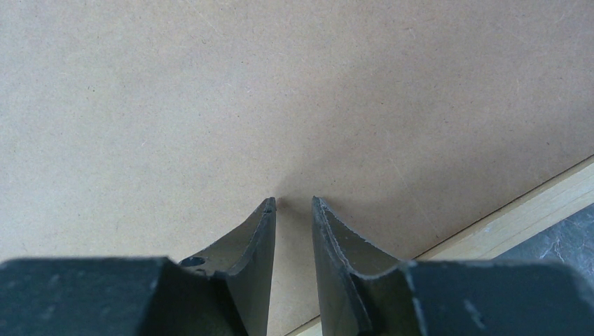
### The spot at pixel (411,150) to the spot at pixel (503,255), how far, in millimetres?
Straight line: 71 millimetres.

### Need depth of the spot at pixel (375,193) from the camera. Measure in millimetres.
Its depth is about 147 millimetres.

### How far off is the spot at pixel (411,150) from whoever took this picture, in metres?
Looks like 0.142 metres.

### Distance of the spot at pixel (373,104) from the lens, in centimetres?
That's 14.3 centimetres.

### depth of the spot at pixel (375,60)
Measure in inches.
Maybe 5.5 inches.

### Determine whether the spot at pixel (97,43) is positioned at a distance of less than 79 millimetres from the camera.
no

